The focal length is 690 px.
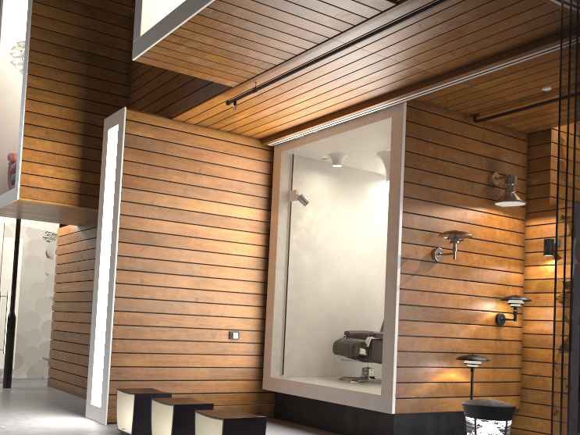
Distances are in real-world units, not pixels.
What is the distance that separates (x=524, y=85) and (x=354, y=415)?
3.26 meters

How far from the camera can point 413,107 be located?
6268mm

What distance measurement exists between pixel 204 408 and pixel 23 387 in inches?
199

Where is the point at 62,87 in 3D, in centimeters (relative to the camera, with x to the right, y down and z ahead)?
(-251, -142, 772)

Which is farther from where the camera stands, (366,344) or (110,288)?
(366,344)

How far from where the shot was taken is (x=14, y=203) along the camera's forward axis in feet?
24.9

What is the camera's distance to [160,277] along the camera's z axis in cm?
688

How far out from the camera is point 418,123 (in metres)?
6.28

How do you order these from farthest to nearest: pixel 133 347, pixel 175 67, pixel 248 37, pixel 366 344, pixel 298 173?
pixel 298 173 > pixel 366 344 > pixel 133 347 > pixel 175 67 > pixel 248 37

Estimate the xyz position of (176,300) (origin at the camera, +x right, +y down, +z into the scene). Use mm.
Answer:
(-1151, 839, 6954)

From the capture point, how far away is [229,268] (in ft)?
24.1

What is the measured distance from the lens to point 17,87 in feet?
29.1

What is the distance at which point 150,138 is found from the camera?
276 inches

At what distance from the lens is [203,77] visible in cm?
591

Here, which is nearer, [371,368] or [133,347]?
[133,347]

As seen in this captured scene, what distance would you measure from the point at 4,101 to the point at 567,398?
766cm

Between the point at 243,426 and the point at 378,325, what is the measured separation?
156 inches

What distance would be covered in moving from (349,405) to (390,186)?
202 centimetres

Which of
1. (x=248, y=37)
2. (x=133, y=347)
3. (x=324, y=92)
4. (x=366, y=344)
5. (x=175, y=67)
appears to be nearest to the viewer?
(x=248, y=37)

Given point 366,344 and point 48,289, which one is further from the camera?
point 48,289

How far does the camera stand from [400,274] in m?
5.96

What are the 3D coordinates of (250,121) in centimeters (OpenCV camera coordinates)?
(-40, -96, 710)

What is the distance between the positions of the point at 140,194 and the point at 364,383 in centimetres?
297
